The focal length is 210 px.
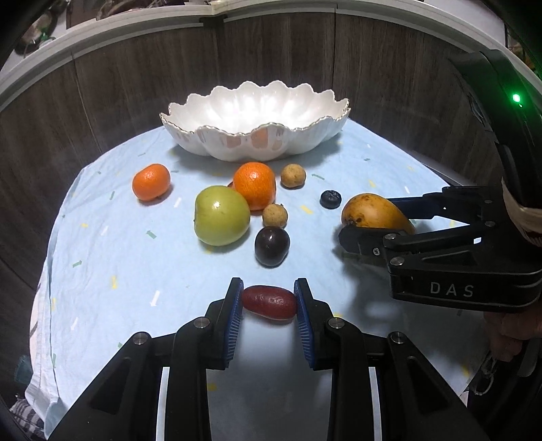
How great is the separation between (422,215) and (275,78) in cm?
54.1

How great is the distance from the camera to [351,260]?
0.157m

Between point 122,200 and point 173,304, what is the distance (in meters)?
0.171

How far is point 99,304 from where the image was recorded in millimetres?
123

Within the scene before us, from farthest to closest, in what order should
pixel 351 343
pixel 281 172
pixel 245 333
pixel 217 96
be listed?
pixel 217 96 > pixel 281 172 > pixel 245 333 > pixel 351 343

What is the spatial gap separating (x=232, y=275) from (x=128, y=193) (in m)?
0.193

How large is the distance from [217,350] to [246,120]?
38.1cm

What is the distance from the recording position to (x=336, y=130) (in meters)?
0.246

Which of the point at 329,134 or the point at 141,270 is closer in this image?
the point at 141,270

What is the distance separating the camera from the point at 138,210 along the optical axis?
204mm

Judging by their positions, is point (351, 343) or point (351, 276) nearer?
point (351, 343)

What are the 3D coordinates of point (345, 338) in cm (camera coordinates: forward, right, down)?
(6.4, 2.8, 4.3)

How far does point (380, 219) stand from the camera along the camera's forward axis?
0.417 ft

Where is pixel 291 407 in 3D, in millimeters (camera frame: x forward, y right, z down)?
(84, 12, 108)

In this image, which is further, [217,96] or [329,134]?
[217,96]

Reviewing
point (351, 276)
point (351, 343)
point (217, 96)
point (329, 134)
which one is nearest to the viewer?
point (351, 343)

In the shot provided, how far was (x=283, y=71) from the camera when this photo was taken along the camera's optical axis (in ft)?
1.524

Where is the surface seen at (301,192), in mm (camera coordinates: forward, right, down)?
(218, 33, -30)

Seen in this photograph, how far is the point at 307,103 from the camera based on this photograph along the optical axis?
0.350 m

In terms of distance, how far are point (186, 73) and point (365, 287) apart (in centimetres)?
66.7

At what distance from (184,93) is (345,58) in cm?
45.3

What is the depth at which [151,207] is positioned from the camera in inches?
8.20

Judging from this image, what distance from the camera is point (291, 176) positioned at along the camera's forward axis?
0.213 meters
